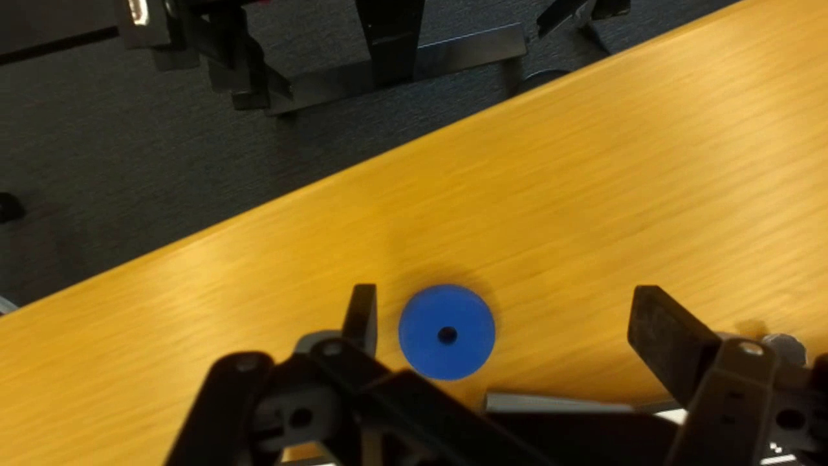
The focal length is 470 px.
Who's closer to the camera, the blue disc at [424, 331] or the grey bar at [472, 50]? It's the blue disc.
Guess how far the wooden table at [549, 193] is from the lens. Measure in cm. 18.5 cm from the camera.
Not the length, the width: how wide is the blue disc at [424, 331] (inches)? Somewhere near 1.4 in.
